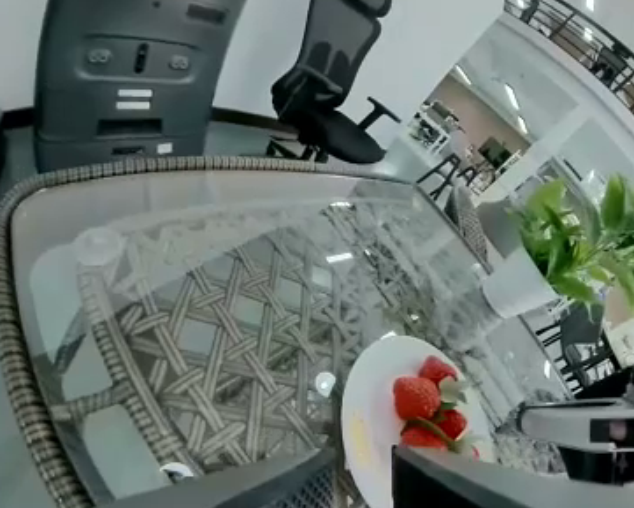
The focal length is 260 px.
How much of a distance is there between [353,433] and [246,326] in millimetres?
96

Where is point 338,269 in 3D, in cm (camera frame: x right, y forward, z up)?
(2.0, 25.3, -1.5)

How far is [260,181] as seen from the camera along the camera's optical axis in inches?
11.06

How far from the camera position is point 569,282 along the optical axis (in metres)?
0.283

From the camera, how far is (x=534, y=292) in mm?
318

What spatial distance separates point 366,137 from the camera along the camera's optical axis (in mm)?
1444

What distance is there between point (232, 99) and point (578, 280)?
78.98 inches

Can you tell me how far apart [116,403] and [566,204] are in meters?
0.492

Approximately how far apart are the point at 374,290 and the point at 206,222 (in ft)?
0.544

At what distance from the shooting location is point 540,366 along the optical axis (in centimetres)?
35.7

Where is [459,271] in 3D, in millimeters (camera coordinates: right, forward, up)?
(238, 409, -22)

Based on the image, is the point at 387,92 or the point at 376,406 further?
the point at 387,92

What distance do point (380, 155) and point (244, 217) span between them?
1.311 m

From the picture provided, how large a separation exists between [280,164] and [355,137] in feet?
3.854

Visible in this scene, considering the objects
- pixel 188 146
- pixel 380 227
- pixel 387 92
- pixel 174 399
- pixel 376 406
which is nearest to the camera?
pixel 174 399

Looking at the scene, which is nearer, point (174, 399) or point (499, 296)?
point (174, 399)

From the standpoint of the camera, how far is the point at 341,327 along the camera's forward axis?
20.8cm

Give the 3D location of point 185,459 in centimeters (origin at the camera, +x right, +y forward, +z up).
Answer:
(-6.9, 10.0, -9.5)

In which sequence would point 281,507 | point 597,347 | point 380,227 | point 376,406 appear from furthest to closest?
point 597,347 > point 380,227 > point 376,406 > point 281,507

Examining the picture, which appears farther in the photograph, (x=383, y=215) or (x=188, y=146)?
(x=188, y=146)

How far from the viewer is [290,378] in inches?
6.23

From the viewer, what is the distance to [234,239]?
0.214m

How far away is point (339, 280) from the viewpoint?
0.246m
